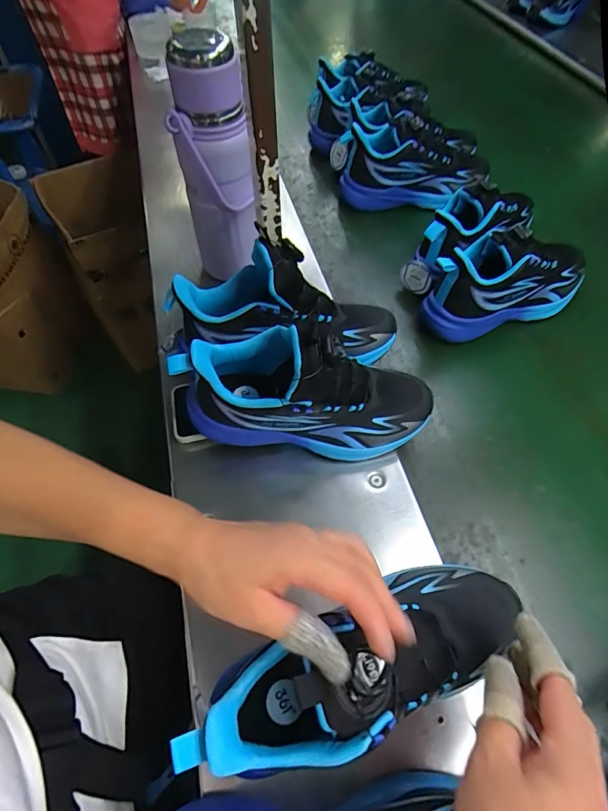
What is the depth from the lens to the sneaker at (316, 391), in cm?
40.4
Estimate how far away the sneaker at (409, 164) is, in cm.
70.9
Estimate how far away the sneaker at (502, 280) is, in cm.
55.3
